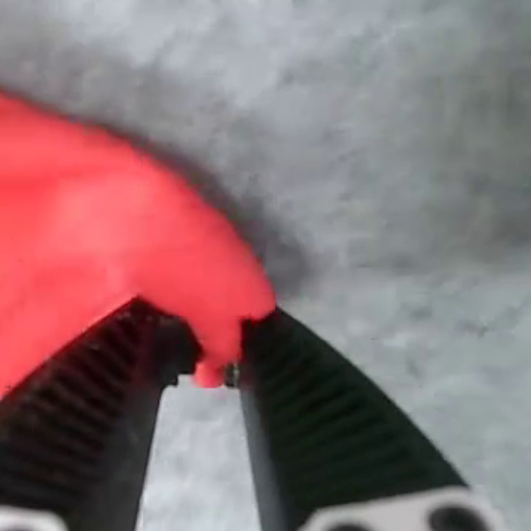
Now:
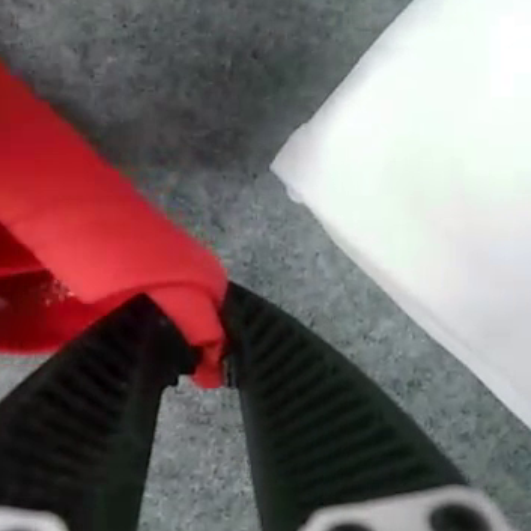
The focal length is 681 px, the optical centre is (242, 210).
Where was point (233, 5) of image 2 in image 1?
[516, 124]
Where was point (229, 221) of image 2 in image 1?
[433, 370]
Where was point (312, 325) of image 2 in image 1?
[513, 461]
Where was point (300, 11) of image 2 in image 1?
out of view
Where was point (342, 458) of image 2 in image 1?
on the gripper
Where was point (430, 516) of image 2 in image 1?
on the gripper
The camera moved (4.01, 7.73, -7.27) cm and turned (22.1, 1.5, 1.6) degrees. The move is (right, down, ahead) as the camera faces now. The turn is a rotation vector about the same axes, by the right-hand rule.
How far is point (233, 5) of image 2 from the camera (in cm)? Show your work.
Same point in image 1: (516, 124)
Lens distortion: small
With the camera's turn undone = (516, 124) rotated by (-22.1, -1.5, -1.6) degrees = (503, 383)
Parallax in y = 383 - 5 = 378 px
Pixels from centre = 383 - 210 = 173 px
Depth = (focal length × move down - pixels from centre × move ahead) / parallax = (681 × 7.73 - 173 × (-7.27)) / 378 = (5264.13 - (-1257.71)) / 378 = 6521.84 / 378 = 17.3 cm
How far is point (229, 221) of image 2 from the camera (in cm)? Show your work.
Same point in image 1: (433, 370)
Lens distortion: small
With the camera's turn undone = (433, 370) rotated by (-22.1, -1.5, -1.6) degrees = (457, 683)
Parallax in y = 683 - 221 = 462 px
Pixels from centre = 683 - 210 = 473 px
Depth = (focal length × move down - pixels from centre × move ahead) / parallax = (681 × 7.73 - 473 × (-7.27)) / 462 = (5264.13 - (-3438.71)) / 462 = 8702.84 / 462 = 18.8 cm
